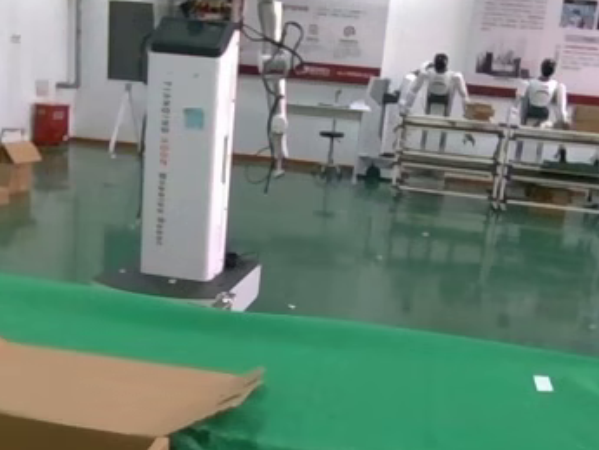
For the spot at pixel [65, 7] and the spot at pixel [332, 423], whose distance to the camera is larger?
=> the spot at pixel [65, 7]
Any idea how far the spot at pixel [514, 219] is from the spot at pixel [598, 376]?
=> approx. 505 cm
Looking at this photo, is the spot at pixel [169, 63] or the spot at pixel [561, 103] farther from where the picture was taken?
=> the spot at pixel [561, 103]
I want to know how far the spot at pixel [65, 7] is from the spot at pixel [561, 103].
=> approx. 485 cm
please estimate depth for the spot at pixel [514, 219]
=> approx. 555 cm
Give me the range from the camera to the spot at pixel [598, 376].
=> approx. 71 cm
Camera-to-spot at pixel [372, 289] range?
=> approx. 364 cm
